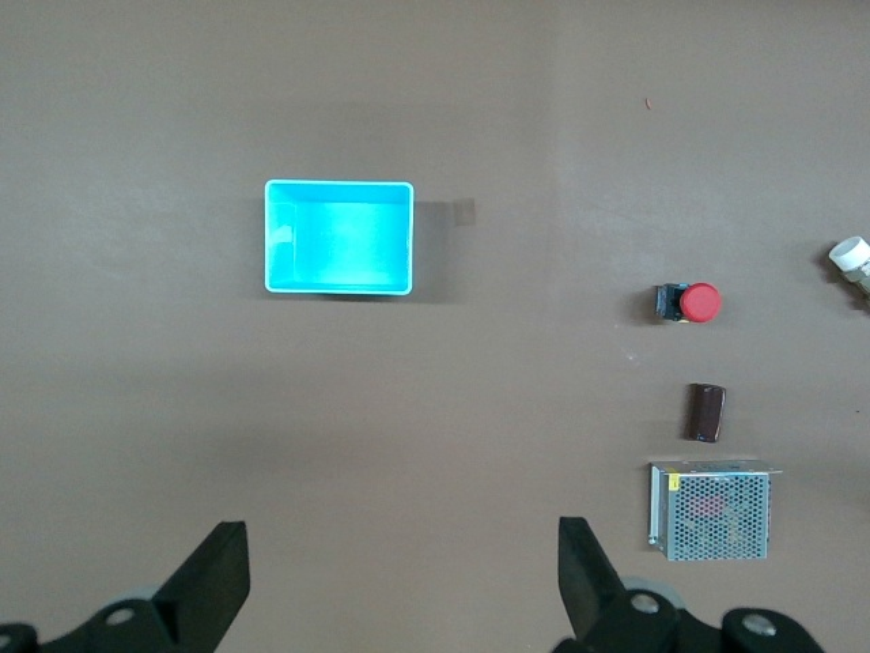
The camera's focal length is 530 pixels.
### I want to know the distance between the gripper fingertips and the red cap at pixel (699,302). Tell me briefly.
Roughly 43.9 cm.

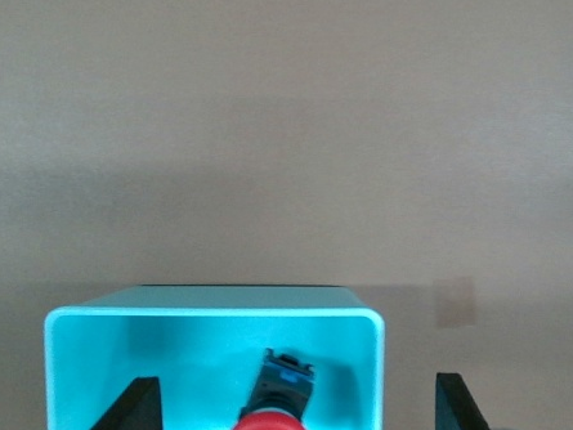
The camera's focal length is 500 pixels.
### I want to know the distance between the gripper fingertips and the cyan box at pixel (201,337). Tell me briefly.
Roughly 13.4 cm.

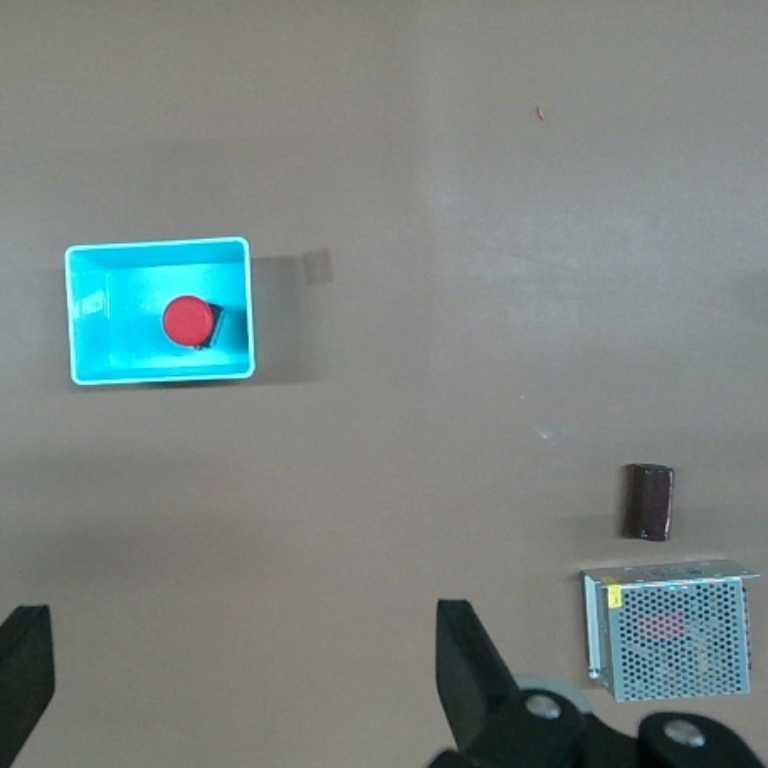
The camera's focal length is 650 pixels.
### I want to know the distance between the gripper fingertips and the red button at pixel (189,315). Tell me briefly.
Roughly 35.0 cm.

